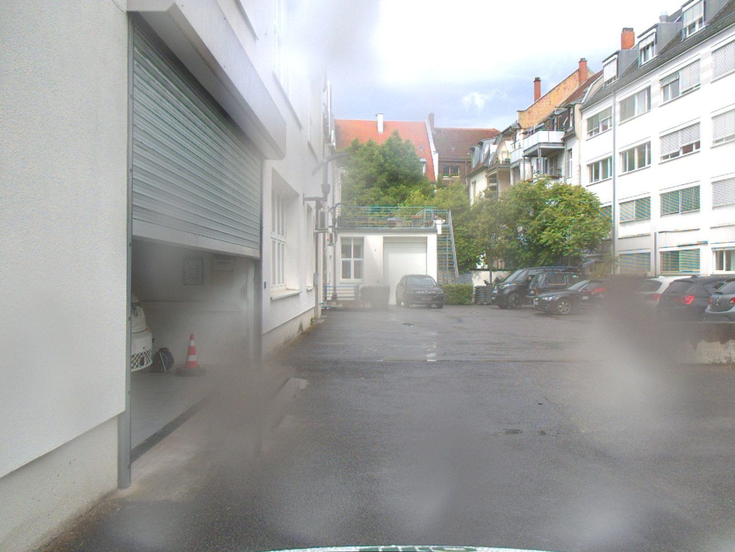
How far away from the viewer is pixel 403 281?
41.7 m

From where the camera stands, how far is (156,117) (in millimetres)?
5557

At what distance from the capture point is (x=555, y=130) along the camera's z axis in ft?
190

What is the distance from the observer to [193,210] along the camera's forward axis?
712 centimetres

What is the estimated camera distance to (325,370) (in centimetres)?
1159

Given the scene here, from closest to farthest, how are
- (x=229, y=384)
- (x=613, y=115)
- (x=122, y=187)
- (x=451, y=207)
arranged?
(x=122, y=187)
(x=229, y=384)
(x=613, y=115)
(x=451, y=207)

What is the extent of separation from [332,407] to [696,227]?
1341 inches

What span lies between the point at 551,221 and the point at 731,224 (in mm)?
12896

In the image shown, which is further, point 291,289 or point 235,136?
point 291,289

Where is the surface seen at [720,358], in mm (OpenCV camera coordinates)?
(5693, 1265, 11876)

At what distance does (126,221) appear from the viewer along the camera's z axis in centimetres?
512

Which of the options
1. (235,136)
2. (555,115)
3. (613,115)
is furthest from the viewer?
(555,115)

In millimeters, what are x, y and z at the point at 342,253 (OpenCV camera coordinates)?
(-1396, -1184, 41658)

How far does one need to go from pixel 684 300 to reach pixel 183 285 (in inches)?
518

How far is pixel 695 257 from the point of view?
37.9 metres

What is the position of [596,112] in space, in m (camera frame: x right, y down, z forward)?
(15.57, -10.56, 50.01)

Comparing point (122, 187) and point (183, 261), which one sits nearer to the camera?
point (122, 187)

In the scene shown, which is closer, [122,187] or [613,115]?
[122,187]

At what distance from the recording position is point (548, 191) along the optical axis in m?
47.2

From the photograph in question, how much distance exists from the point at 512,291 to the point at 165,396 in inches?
1082

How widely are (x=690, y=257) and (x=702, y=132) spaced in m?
6.07

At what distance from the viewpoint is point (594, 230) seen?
44.0 metres

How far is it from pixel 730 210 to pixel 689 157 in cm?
444
